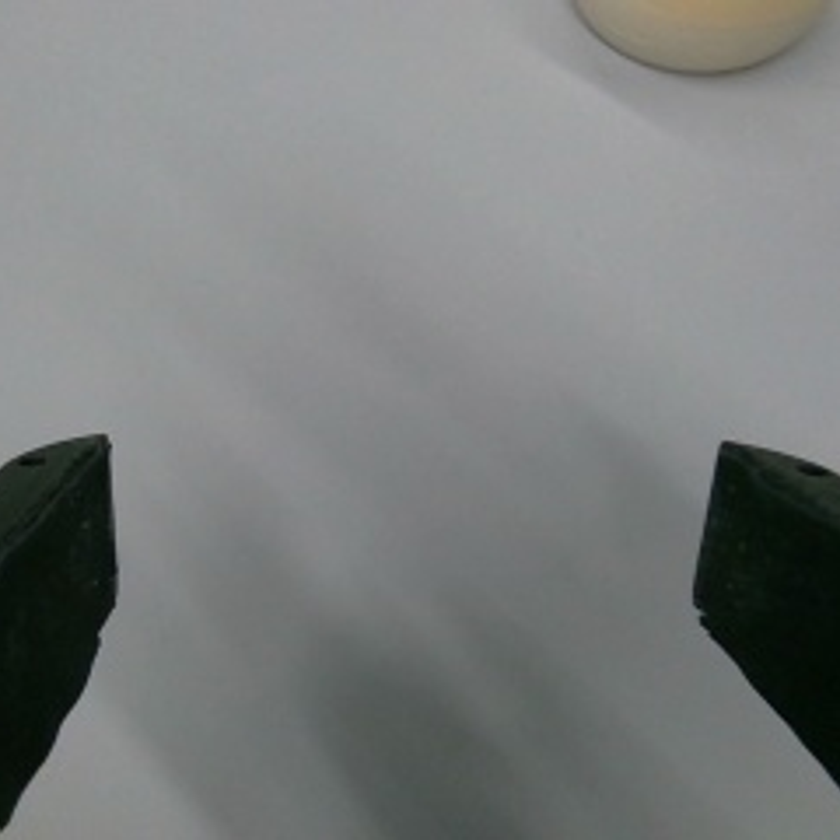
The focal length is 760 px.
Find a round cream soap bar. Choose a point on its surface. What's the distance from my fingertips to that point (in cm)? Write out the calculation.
Where the fingertips would meet: at (391, 463), depth ≈ 11.2 cm
Round cream soap bar: at (694, 36), depth ≈ 17.9 cm
Ahead = object depth − fingertip depth = 17.9 − 11.2 = 6.7 cm
Right of the fingertips ≈ 7.7 cm
Down from the fingertips ≈ -9.7 cm
Distance = √(ahead² + right² + down²) = √(6.7² + 7.7² + (-9.7)²) = 14.1 cm
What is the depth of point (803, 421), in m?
0.15
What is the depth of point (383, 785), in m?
0.13
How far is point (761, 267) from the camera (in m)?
0.16
